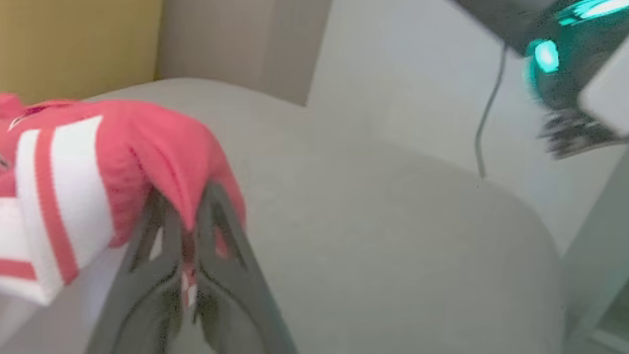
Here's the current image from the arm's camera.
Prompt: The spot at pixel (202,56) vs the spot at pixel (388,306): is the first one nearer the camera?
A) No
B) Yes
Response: A) No

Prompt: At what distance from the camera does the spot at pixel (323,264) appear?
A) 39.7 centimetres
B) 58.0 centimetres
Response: A) 39.7 centimetres

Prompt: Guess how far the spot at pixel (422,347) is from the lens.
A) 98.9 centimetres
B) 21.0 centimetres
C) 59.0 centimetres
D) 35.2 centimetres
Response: D) 35.2 centimetres

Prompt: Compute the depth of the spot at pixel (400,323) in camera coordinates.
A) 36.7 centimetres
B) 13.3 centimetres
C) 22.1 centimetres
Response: A) 36.7 centimetres

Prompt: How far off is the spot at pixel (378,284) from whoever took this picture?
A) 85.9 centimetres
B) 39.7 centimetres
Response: B) 39.7 centimetres

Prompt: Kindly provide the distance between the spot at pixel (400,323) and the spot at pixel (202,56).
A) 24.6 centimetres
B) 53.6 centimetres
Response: B) 53.6 centimetres

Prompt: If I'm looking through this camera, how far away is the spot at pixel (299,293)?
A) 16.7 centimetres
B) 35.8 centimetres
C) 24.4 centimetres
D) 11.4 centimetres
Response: B) 35.8 centimetres

